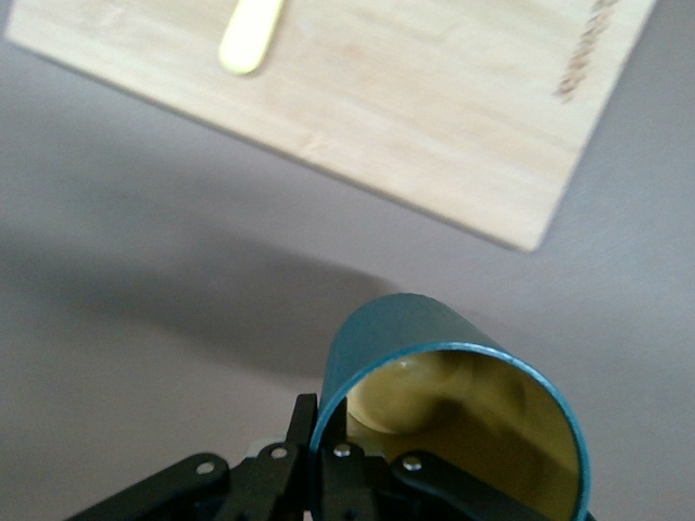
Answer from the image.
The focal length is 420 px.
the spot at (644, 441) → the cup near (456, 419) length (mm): 165
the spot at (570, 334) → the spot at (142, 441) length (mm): 288
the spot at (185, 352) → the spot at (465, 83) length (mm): 233
